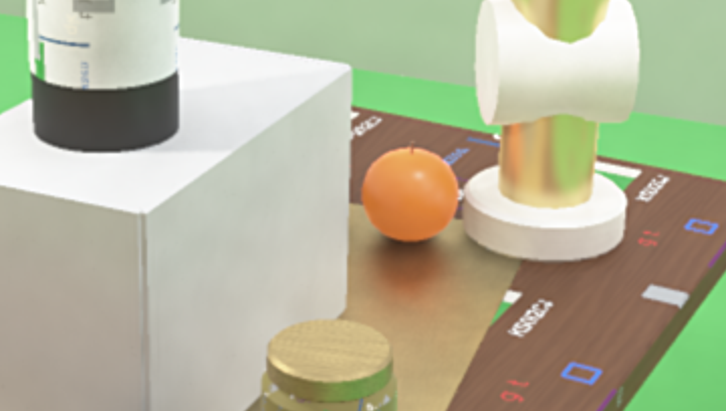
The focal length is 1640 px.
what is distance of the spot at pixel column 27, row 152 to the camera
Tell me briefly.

Looks like 95 centimeters.

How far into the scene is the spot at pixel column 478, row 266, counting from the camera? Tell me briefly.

Around 125 centimeters.

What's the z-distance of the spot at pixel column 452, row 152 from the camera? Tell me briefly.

About 147 centimeters.

